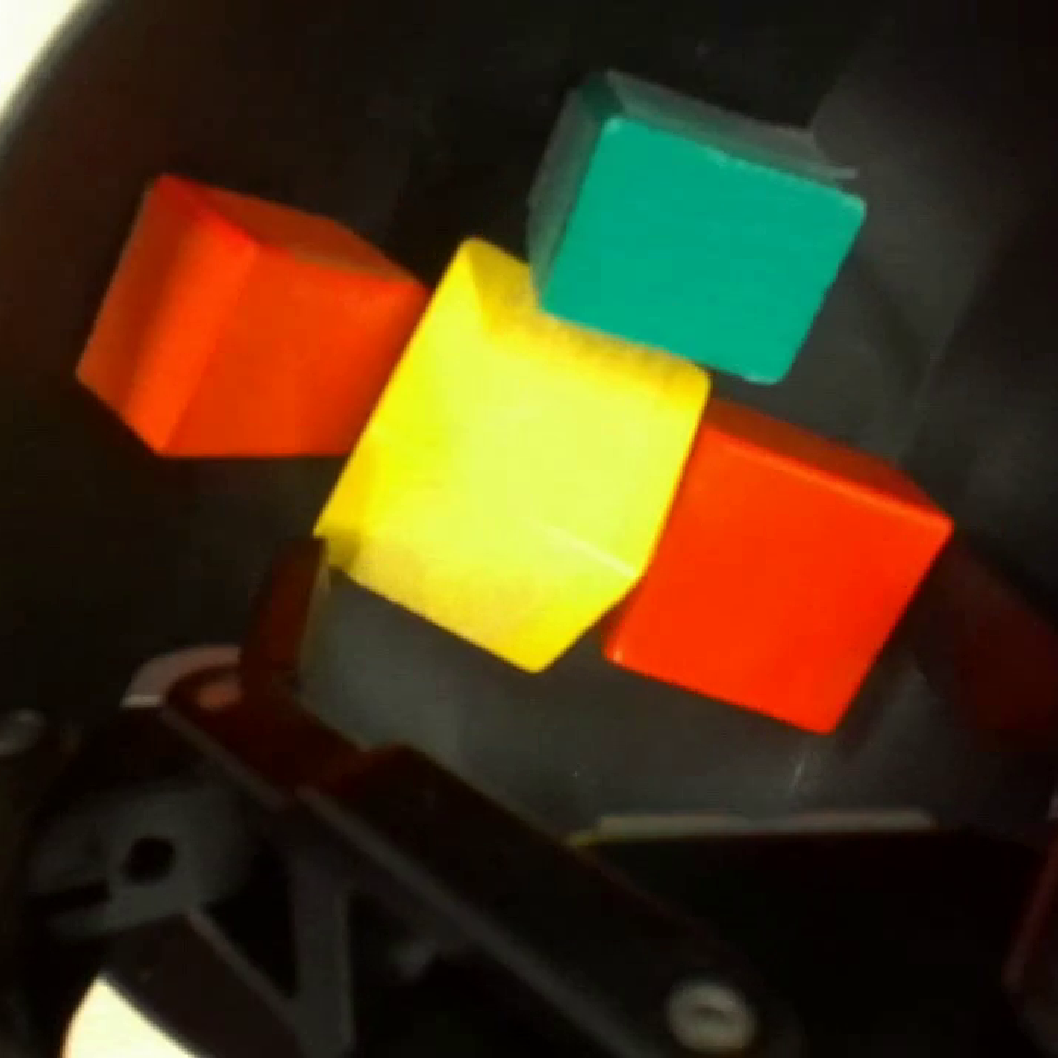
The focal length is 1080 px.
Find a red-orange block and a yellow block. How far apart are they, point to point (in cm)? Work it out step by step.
Red-orange block: at (783, 573), depth ≈ 15.4 cm
Yellow block: at (519, 470), depth ≈ 14.6 cm
Offset across the image ≈ 4.1 cm
Depth offset = 15.4 - 14.6 = 0.8 cm
Total distance = sqrt(offset across the image^2 + depth offset^2) = sqrt(4.1^2 + 0.8^2) = 4.2 cm
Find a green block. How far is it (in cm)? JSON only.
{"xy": [703, 243], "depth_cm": 12.8}
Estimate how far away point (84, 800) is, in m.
0.104
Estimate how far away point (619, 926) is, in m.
0.072
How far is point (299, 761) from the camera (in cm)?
9.7
